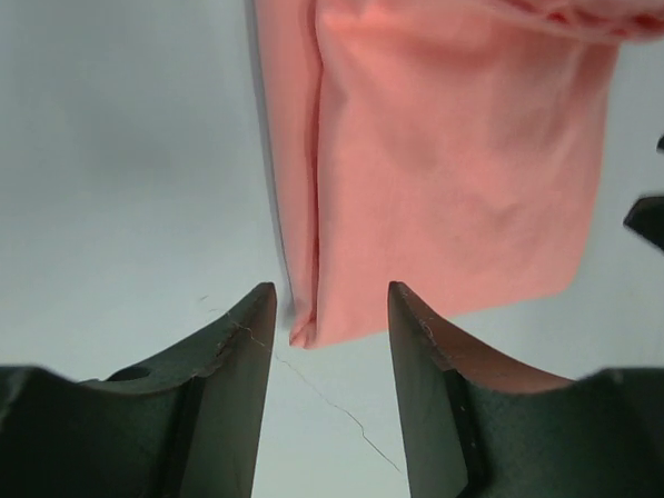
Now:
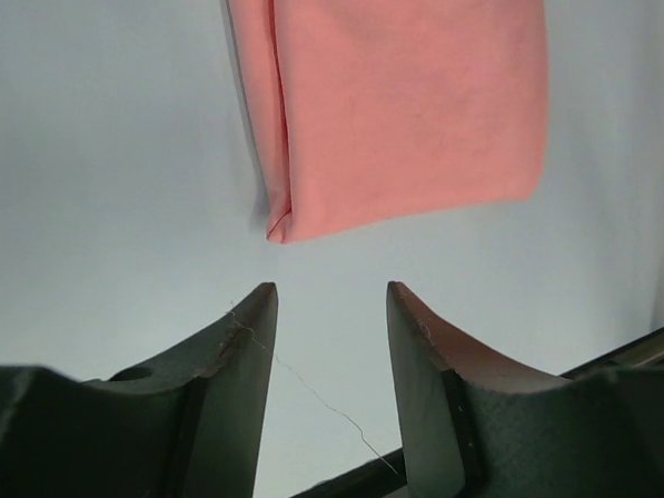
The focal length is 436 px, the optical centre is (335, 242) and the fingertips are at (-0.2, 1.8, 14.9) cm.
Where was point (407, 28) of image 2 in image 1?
[452, 155]
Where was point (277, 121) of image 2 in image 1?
[310, 239]
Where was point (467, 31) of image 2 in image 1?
[515, 153]
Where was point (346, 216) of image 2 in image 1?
[371, 324]
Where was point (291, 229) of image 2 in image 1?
[315, 336]
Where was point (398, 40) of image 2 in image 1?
[442, 163]
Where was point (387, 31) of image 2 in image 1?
[431, 157]
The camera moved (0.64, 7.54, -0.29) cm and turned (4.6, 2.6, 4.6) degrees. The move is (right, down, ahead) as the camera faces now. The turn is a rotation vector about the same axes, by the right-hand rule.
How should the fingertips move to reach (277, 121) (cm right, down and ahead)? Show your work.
Same point in image 1: (310, 239)
Lens distortion: small
Without the rotation = (310, 239) rotated by (-4.6, -2.6, -4.6) degrees = (291, 277)
Shift in y = 277 - 121 = 156 px
Pixels from centre = 277 - 242 = 35 px
Depth = (focal length * move down - pixels from centre * move ahead) / shift = (436 * 7.54 - 35 * (-0.29)) / 156 = (3287.44 - (-10.15)) / 156 = 3297.59 / 156 = 21.1 cm
Right of the camera = (x - centre x) * depth / focal length = (277 - 335) * 21.1 / 436 = -2.8 cm
Down from the camera = (y - centre y) * depth / focal length = (121 - 242) * 21.1 / 436 = -5.9 cm
From the fingertips = (right, down, depth) - fingertips = (-2.8, -5.9, 21.1) - (-0.2, 1.8, 14.9) = (-2.6, -7.7, 6.2) cm
Between the fingers? no
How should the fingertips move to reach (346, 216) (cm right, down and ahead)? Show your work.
Same point in image 1: (371, 324)
Lens distortion: small
Without the rotation = (371, 324) rotated by (-4.6, -2.6, -4.6) degrees = (360, 358)
Shift in y = 358 - 216 = 142 px
Pixels from centre = 358 - 242 = 116 px
Depth = (focal length * move down - pixels from centre * move ahead) / shift = (436 * 7.54 - 116 * (-0.29)) / 142 = (3287.44 - (-33.64)) / 142 = 3321.08 / 142 = 23.4 cm
Right of the camera = (x - centre x) * depth / focal length = (346 - 335) * 23.4 / 436 = 0.6 cm
Down from the camera = (y - centre y) * depth / focal length = (216 - 242) * 23.4 / 436 = -1.4 cm
From the fingertips = (right, down, depth) - fingertips = (0.6, -1.4, 23.4) - (-0.2, 1.8, 14.9) = (0.8, -3.2, 8.5) cm
Between the fingers? no
